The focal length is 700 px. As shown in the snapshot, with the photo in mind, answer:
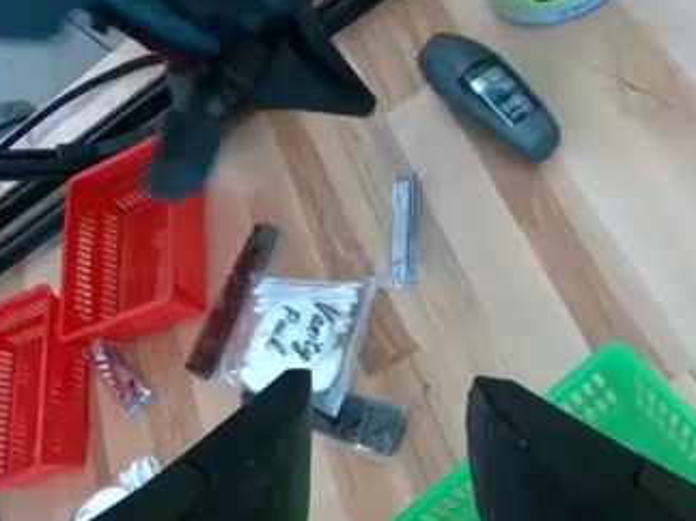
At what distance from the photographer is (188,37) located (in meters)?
0.31

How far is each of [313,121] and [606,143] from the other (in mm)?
229

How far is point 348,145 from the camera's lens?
0.54 metres

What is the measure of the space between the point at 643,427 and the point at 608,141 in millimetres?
177

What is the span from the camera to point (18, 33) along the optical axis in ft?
0.76

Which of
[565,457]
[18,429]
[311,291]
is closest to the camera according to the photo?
[565,457]

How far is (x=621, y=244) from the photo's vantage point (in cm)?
41.3

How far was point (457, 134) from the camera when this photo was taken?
495 millimetres

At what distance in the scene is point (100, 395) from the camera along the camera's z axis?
55.9 cm

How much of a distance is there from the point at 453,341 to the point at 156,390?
0.787 feet

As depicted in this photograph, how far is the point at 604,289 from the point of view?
0.41 m

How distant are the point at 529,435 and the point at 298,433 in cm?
2.7

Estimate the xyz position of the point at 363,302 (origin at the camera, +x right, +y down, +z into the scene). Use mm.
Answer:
(10, 28, 468)

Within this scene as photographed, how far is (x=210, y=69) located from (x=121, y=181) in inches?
11.49

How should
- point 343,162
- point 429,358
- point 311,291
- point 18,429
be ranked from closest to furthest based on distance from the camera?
1. point 429,358
2. point 311,291
3. point 343,162
4. point 18,429

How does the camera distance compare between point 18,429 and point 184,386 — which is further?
point 18,429

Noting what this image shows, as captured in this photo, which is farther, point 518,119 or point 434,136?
point 434,136

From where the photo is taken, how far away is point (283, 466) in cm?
7.5

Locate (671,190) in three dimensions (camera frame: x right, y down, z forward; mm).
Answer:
(187, -40, 411)

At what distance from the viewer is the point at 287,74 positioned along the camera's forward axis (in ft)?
1.11

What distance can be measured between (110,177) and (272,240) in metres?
0.16

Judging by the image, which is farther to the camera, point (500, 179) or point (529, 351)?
point (500, 179)

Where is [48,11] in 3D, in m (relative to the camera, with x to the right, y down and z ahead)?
(-0.100, -0.083, 0.230)
